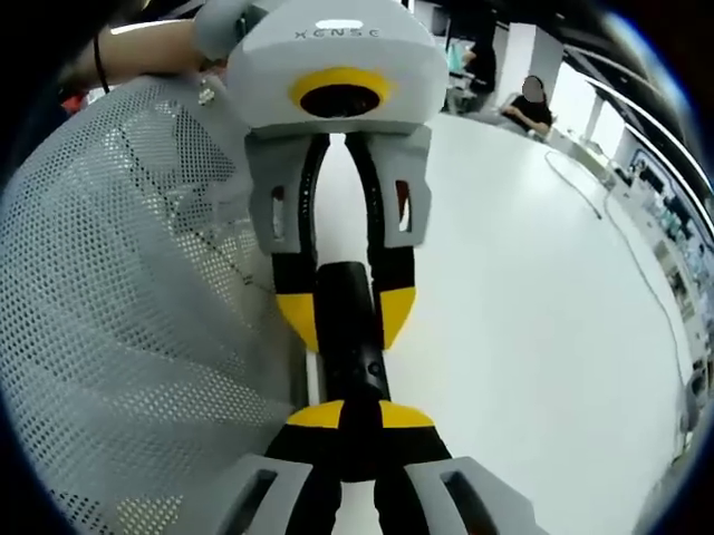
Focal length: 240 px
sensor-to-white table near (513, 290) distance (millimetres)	189
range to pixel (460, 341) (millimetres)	162
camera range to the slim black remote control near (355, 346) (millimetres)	143
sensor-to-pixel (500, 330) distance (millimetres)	167
